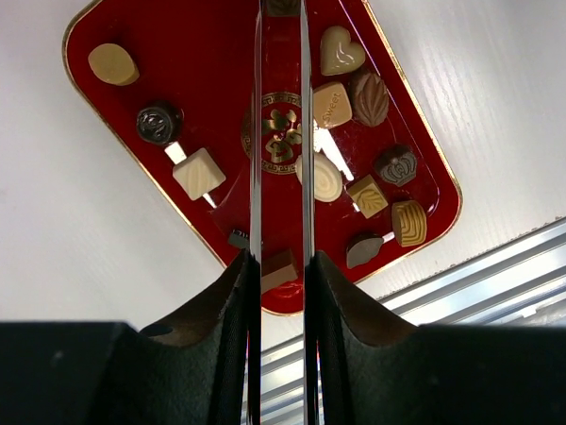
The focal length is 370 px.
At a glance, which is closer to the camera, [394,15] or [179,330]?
[179,330]

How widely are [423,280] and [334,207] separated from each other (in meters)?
0.100

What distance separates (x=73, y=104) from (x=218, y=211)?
0.383ft

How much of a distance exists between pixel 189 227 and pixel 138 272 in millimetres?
59

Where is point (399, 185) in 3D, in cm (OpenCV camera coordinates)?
(7.8, -1.8, 24.6)

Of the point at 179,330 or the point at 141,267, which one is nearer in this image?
the point at 179,330

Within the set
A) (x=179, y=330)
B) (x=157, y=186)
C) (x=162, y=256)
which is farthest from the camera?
(x=162, y=256)

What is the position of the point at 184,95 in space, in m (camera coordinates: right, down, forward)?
(-0.063, -0.075, 0.239)

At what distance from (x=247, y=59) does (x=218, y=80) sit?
23 mm

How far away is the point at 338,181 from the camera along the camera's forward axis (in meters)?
0.249

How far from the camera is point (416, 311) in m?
0.307

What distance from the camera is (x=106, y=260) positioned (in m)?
0.287

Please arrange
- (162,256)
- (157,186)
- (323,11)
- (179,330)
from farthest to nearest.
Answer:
1. (162,256)
2. (157,186)
3. (323,11)
4. (179,330)

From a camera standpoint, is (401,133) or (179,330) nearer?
(179,330)

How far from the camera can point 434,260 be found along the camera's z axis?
0.288 m

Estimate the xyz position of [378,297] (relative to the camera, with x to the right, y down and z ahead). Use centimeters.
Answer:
(7.9, 6.9, 30.2)

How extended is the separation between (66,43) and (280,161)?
14.2 centimetres

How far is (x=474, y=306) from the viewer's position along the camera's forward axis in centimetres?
30.5

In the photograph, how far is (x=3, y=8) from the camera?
0.726 ft

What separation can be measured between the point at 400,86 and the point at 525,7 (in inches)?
3.55

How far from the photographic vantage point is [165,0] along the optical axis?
8.58 inches

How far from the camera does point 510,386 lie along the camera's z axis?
0.031 meters

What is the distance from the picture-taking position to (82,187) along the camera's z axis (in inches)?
10.41
